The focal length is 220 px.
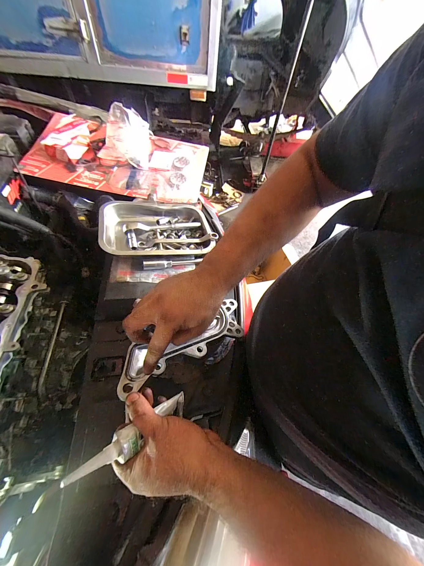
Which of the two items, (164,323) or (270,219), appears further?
(270,219)

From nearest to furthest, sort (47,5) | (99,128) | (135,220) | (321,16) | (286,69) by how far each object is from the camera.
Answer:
1. (135,220)
2. (99,128)
3. (47,5)
4. (321,16)
5. (286,69)

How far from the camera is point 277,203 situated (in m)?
0.288

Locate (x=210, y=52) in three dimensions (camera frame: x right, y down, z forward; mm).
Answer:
(-11, -1759, 1658)

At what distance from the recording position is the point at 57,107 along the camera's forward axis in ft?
2.529

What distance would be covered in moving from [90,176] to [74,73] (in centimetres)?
182.7

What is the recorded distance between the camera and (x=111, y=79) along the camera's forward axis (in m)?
1.737

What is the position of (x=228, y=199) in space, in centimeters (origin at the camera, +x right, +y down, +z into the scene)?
(17.5, -89.1, 232.0)

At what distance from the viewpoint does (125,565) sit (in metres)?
0.220

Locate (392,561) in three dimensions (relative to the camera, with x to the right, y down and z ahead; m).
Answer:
(0.144, 0.221, 0.173)

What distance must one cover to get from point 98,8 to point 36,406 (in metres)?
2.289

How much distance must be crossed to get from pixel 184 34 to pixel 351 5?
4.409ft

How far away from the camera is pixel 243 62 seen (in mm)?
1987

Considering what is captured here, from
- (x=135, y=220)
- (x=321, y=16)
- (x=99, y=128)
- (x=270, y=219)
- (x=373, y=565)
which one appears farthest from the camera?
(x=321, y=16)

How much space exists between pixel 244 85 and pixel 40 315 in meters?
2.580

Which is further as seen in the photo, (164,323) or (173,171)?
(173,171)

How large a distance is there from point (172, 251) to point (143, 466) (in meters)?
0.364

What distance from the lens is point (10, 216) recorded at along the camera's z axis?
1.861ft

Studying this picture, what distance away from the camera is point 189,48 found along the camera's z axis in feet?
5.316

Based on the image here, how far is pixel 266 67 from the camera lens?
6.763 feet

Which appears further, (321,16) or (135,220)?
(321,16)

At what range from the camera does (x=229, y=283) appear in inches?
10.83

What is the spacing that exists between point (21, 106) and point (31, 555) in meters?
1.154
